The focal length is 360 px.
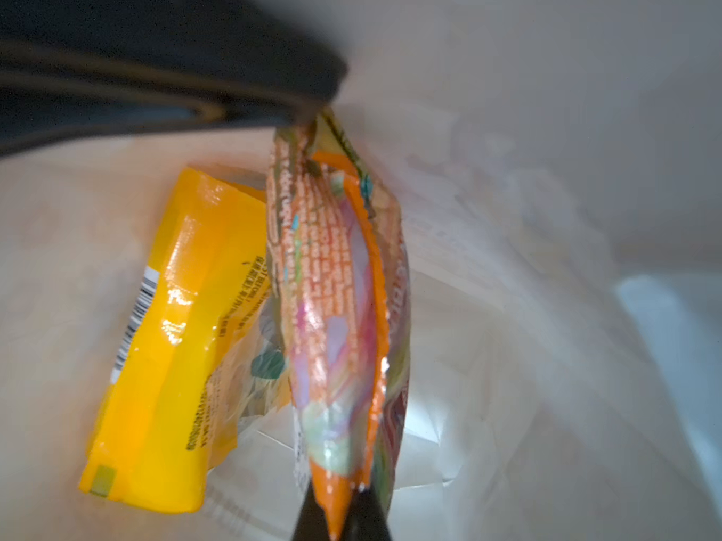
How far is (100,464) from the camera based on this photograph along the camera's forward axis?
0.472 ft

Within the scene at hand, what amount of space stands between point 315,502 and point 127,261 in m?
0.12

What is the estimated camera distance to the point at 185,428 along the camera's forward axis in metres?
0.15

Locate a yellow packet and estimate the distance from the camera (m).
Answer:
(179, 340), 0.146 m

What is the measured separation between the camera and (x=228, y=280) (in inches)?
5.94

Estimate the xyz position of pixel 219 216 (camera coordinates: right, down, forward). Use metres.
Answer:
(-0.060, -0.021, 0.146)

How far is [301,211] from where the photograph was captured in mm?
69

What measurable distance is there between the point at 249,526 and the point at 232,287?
145 mm

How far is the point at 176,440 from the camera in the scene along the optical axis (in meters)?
0.15

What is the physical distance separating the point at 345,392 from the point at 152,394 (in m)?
0.12

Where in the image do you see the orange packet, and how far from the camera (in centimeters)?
[335, 296], 6.8 centimeters

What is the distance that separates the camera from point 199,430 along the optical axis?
0.15 meters

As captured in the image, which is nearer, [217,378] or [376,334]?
[376,334]

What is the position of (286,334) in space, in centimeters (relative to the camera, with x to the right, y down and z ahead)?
(-1.5, 1.2, 7.1)

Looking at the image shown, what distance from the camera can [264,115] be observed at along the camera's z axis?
63 mm

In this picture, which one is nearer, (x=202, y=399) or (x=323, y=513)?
(x=323, y=513)

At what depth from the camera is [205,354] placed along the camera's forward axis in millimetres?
149
